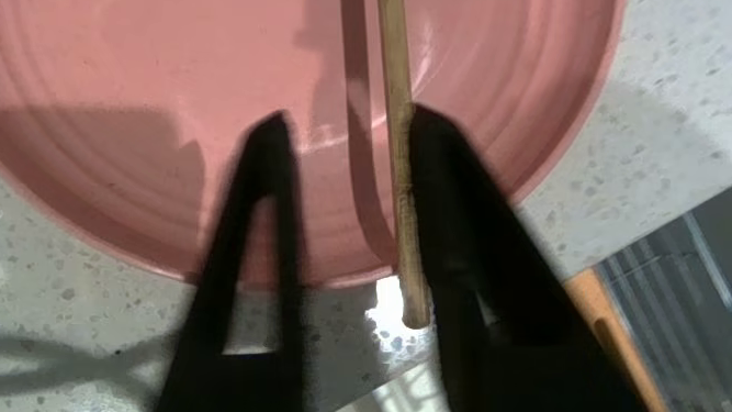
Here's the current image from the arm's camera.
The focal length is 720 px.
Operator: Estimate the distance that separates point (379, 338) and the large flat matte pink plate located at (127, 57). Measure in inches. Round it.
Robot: 5 inches
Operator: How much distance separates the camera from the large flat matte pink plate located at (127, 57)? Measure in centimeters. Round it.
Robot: 21 centimeters
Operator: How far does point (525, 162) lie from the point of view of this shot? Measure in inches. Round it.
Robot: 8 inches
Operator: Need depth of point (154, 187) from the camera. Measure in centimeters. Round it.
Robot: 21 centimeters
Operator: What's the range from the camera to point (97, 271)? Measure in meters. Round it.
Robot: 0.21 meters
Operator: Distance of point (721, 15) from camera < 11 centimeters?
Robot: nope
